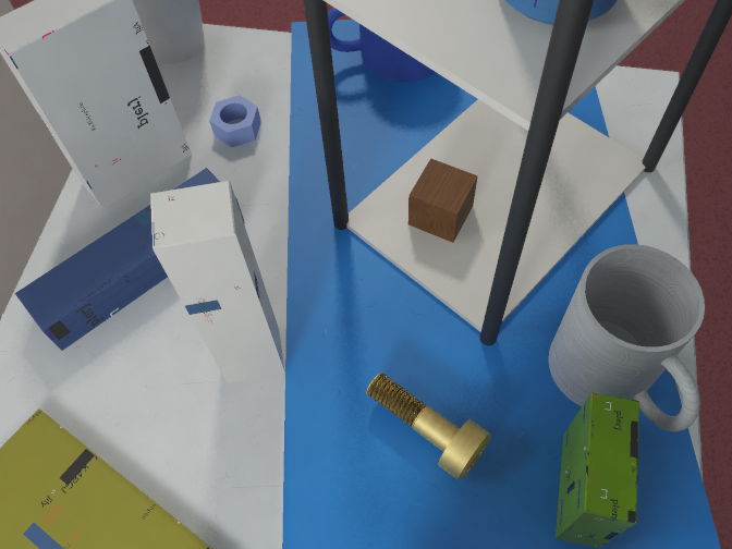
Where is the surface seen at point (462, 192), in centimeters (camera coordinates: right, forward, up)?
(7.5, 55.4, 6.4)

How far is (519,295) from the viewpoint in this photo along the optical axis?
553mm

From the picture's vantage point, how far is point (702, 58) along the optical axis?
50.2 centimetres

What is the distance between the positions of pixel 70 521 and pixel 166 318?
159 millimetres

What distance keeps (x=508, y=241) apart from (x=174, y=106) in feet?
1.28

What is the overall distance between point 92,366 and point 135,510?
0.12 metres

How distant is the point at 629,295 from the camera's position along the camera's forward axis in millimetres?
502

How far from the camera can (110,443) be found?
0.51 meters

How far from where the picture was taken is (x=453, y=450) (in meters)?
0.47

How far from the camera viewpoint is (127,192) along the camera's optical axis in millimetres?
621

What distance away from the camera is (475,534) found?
0.47 meters

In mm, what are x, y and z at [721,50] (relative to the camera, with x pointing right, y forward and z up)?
(953, 1899, 600)

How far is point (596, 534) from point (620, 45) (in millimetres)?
285

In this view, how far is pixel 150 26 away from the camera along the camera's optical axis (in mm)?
655

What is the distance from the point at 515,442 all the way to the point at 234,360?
0.20 meters

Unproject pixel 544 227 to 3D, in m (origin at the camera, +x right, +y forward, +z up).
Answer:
(0.146, 0.584, 0.039)

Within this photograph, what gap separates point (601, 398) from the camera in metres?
0.43

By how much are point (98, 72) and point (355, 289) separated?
0.25 meters
